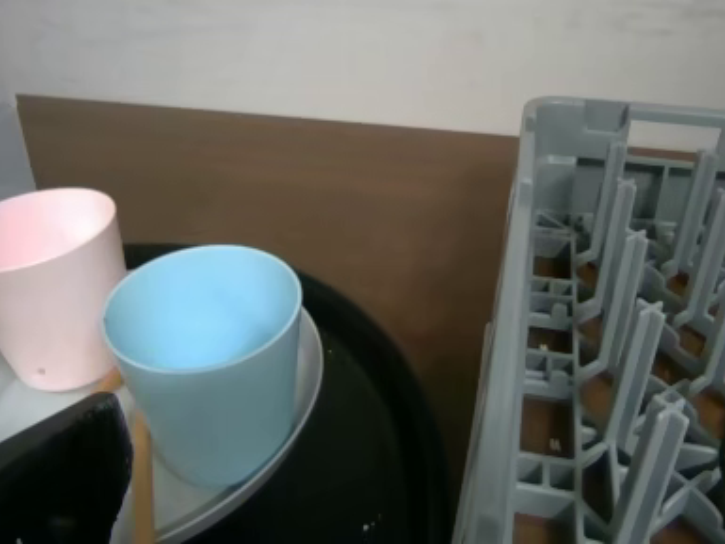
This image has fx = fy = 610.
(1) What is the longest dimension of the small blue cup? Round it.
Solution: 4 inches
(2) Do you know how wide the small blue cup is? Round it.
Solution: 3 inches
(3) From this vantage point, how far off is the small blue cup? Round it.
Solution: 11 inches
